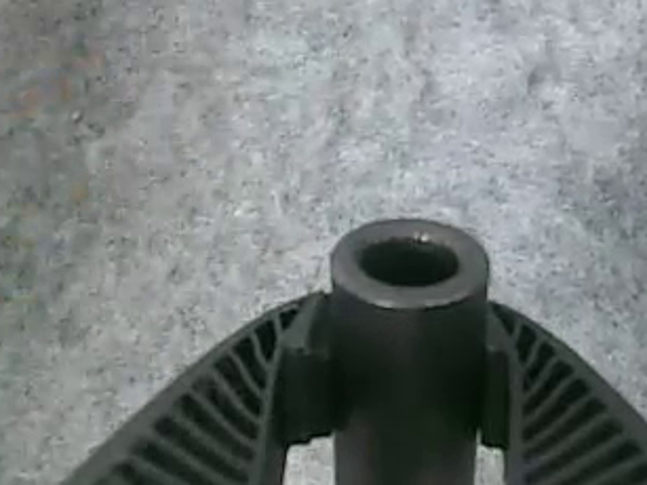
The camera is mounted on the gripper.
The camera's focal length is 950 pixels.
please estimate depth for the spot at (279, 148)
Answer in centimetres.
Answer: The spot at (279, 148) sits about 25.4 centimeters away.
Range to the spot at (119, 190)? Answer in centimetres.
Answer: Roughly 27.1 centimeters from the viewpoint.
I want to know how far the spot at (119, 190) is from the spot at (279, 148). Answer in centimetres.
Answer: They're about 4.8 centimeters apart.
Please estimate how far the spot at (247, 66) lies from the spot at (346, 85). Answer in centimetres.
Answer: That's roughly 3.1 centimeters.
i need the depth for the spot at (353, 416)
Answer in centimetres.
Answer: It's roughly 12.4 centimeters from the lens.
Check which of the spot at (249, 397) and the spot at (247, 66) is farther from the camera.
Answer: Farther: the spot at (247, 66)
